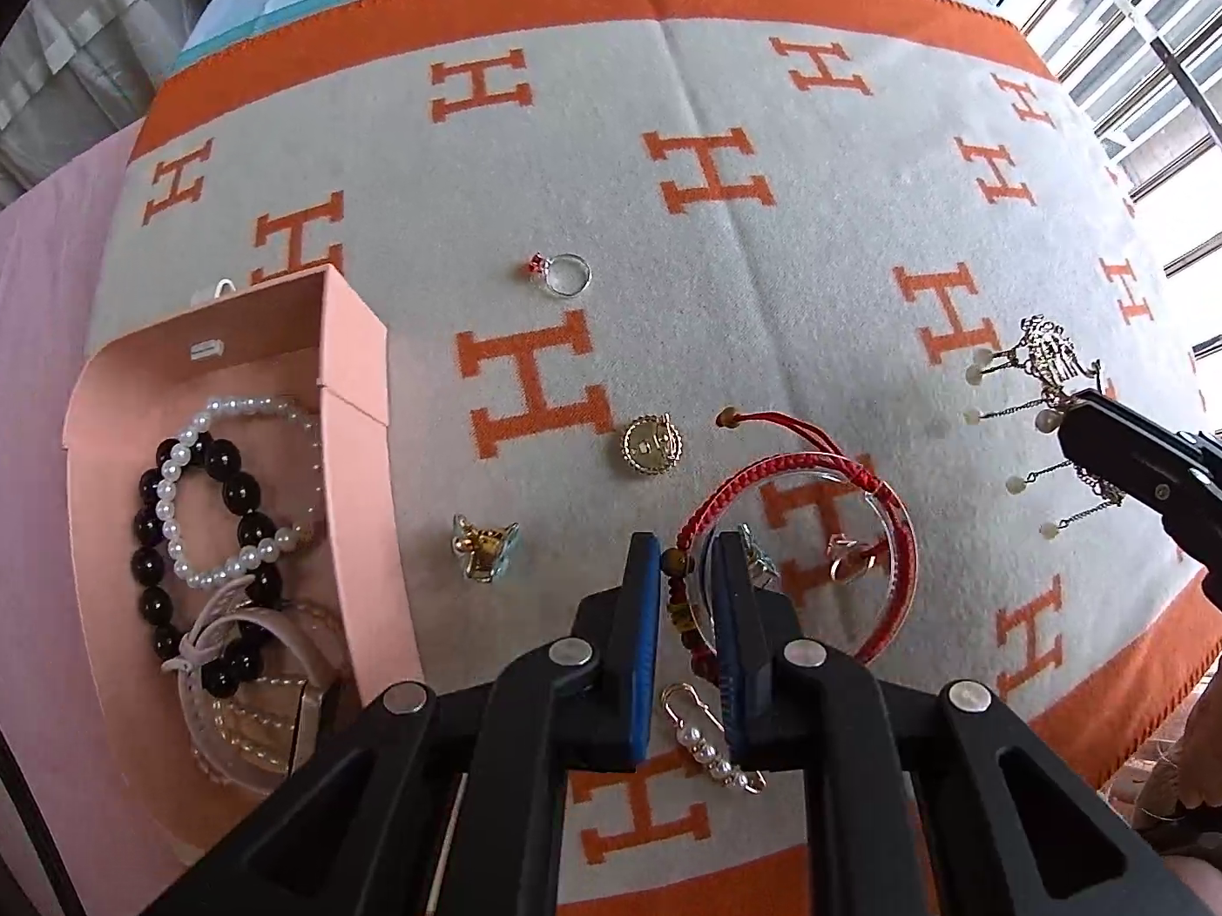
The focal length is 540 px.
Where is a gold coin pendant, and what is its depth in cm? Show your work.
Location: (651, 447)
Edges: (623, 458), (679, 431)
Apparent size = √((679 − 623)² + (458 − 431)²) = 62 px
Real size ≈ 2.0 cm
Distance from the camera = focal length × real size ÷ apparent size = 540 × 2.0 ÷ 62 = 17.4 cm
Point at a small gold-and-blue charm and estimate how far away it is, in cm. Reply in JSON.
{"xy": [482, 547], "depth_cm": 14.6}
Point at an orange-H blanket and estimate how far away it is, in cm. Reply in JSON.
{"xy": [766, 314], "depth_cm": 19.1}
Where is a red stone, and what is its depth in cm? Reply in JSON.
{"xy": [538, 265], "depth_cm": 17.6}
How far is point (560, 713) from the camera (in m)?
0.068
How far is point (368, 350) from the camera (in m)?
0.149
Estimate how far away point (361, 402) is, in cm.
13.9
